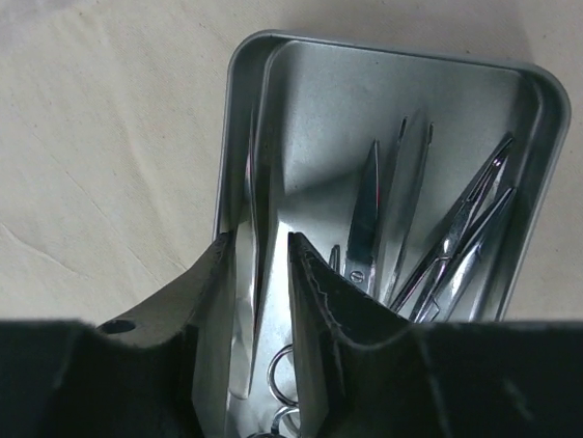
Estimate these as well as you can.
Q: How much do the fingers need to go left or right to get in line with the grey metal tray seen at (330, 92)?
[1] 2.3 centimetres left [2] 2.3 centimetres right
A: [2] 2.3 centimetres right
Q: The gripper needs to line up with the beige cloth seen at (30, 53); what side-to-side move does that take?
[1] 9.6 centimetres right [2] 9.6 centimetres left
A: [2] 9.6 centimetres left
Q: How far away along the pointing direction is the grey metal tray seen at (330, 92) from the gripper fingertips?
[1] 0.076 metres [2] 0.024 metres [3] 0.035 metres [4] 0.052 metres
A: [3] 0.035 metres
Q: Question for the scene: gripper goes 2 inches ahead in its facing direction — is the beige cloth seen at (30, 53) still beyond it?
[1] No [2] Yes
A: [2] Yes
